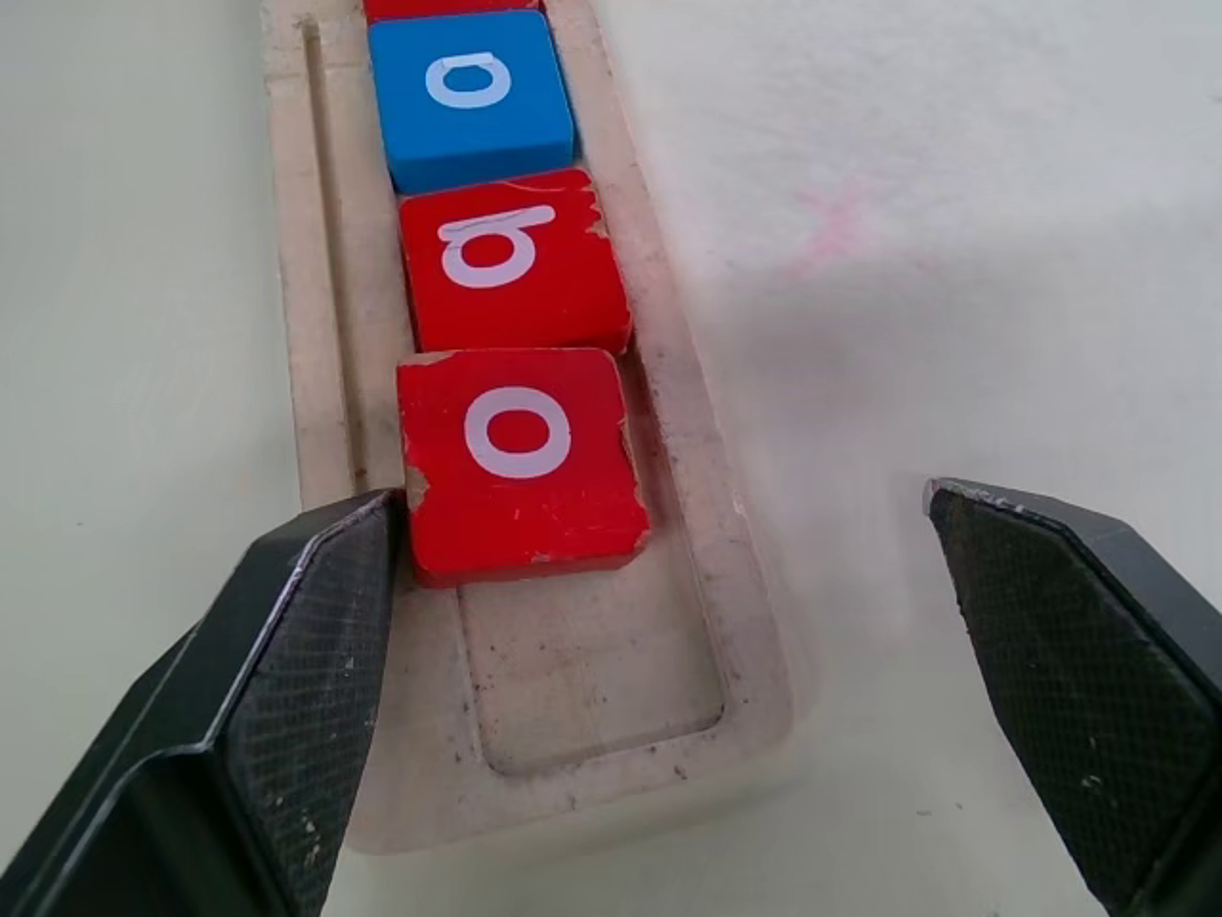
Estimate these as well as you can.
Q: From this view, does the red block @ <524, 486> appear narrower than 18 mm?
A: nope
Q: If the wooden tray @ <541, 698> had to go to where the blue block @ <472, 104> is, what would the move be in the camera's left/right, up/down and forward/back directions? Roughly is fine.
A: 14 mm left, then 88 mm up, then 29 mm forward
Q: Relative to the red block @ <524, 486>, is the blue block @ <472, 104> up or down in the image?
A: up
